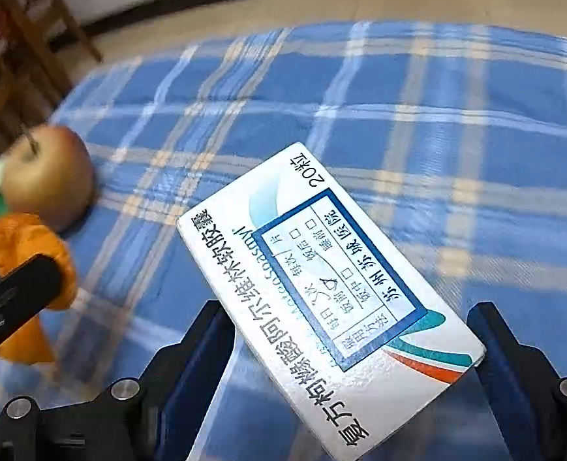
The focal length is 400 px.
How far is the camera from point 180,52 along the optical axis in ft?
1.066

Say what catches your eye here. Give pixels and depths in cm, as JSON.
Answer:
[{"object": "orange wrapper", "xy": [30, 245], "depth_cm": 14.5}]

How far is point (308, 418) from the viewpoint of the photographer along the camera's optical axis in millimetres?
90

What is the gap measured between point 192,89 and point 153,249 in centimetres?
13.6

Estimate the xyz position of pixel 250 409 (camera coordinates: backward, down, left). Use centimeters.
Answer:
(-15.2, 7.2, 1.5)

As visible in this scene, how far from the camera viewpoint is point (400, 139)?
0.199m

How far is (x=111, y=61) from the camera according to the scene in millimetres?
1757

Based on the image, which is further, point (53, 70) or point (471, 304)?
point (53, 70)

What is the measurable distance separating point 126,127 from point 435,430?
11.19 inches

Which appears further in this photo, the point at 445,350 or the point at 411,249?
the point at 411,249

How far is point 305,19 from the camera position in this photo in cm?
140.9

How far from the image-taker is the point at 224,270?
0.111m

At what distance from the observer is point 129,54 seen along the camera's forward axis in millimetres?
1739

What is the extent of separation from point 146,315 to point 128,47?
1999 mm

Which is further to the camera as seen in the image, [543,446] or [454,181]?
[454,181]

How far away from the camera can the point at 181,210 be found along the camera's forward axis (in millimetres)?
222

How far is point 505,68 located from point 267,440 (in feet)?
0.775

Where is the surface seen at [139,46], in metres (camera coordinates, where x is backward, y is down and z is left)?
(-1.757, -0.879, 0.746)
